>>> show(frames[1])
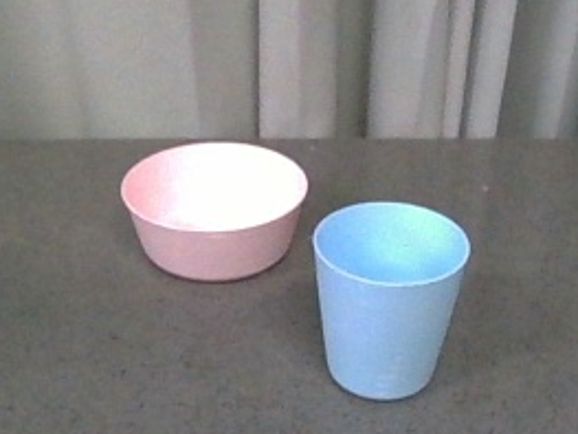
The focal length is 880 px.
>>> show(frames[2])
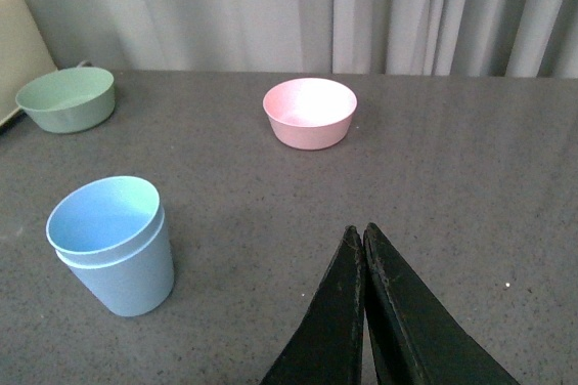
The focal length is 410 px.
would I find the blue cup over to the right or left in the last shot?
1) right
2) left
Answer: 2
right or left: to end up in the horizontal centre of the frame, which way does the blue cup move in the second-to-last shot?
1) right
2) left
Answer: 2
